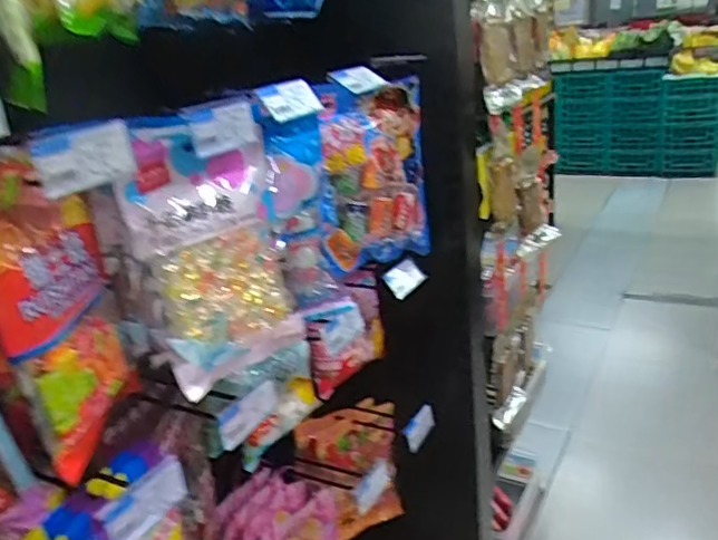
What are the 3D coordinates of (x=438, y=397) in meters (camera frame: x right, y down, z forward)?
(0.148, 0.237, 1.178)

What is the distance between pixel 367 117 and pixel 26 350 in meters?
0.61

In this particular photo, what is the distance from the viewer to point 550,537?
1.96 metres

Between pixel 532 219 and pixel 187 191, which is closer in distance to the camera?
pixel 187 191

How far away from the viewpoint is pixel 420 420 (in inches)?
42.81

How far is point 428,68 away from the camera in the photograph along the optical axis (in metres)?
0.93

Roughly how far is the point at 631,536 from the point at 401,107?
177.3cm

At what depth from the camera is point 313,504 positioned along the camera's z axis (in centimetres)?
113.9

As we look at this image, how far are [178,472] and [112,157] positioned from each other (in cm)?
28.6

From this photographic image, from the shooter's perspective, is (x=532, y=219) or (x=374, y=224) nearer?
(x=374, y=224)

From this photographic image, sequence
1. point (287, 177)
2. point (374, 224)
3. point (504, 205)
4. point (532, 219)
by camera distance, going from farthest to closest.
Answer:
1. point (532, 219)
2. point (504, 205)
3. point (374, 224)
4. point (287, 177)

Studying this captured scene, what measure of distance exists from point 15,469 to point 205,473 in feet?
0.94

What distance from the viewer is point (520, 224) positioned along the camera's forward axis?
1.27 meters

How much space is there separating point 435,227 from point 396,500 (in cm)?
58.7

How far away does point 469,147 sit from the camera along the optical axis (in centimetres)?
114.0

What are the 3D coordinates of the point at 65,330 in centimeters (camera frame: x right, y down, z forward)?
(-25.4, 5.2, 54.8)

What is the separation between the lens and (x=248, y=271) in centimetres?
66.7

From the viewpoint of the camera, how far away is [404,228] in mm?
994

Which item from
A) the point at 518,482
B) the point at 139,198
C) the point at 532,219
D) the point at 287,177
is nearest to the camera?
the point at 139,198

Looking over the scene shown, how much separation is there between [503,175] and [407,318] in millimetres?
318

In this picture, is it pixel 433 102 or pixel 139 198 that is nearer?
pixel 139 198

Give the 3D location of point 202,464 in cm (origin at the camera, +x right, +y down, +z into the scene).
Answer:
(-19.9, 24.7, 80.7)

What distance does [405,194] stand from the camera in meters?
0.98
